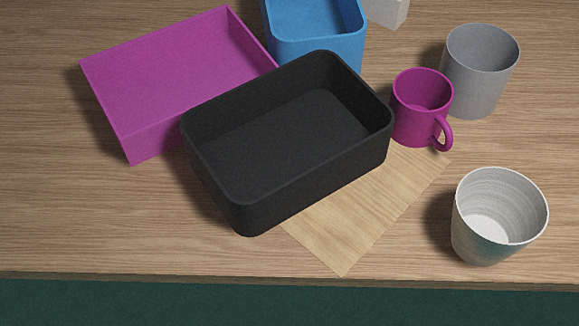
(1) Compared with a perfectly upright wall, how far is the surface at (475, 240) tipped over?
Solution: 7 degrees
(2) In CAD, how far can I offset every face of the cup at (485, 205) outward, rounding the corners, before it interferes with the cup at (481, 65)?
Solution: 14.4 centimetres
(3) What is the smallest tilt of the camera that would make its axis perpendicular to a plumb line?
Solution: 55 degrees
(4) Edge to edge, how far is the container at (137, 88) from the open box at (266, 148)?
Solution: 1.0 centimetres
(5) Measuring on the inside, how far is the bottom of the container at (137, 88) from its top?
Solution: 5.5 centimetres
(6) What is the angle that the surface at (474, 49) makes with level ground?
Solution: 90 degrees
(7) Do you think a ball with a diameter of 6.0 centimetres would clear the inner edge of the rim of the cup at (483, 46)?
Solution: Yes
